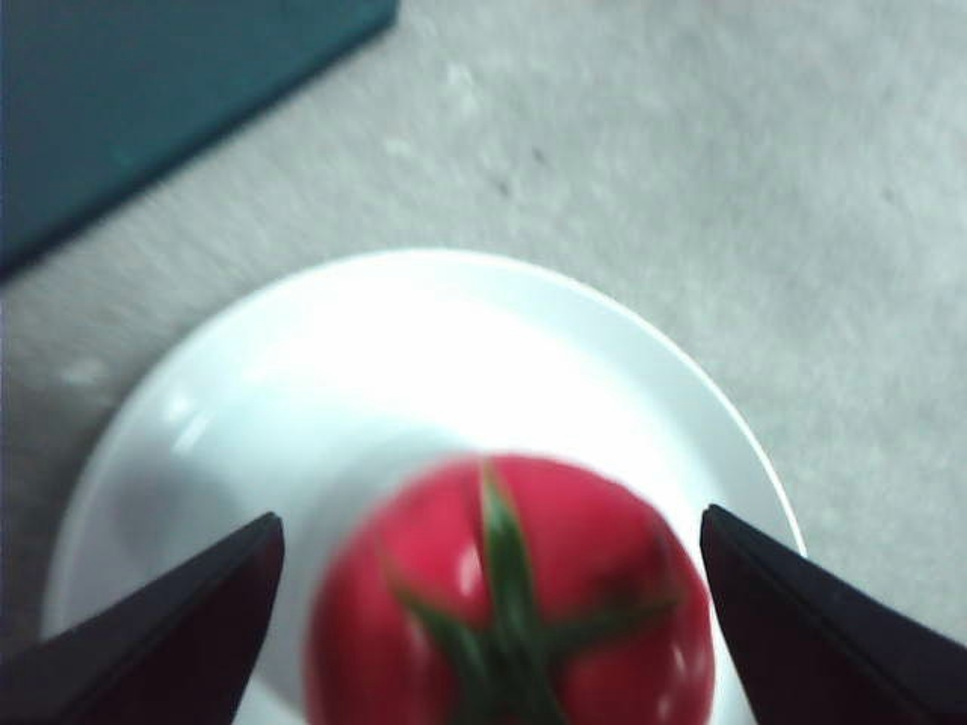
**Question:** What translation, sideways and vertical only, points the jaws at the tomato at pixel (512,597)? Round it. Tell me briefly.
**Answer:** 0 centimetres to the right and 1 centimetre down, roughly.

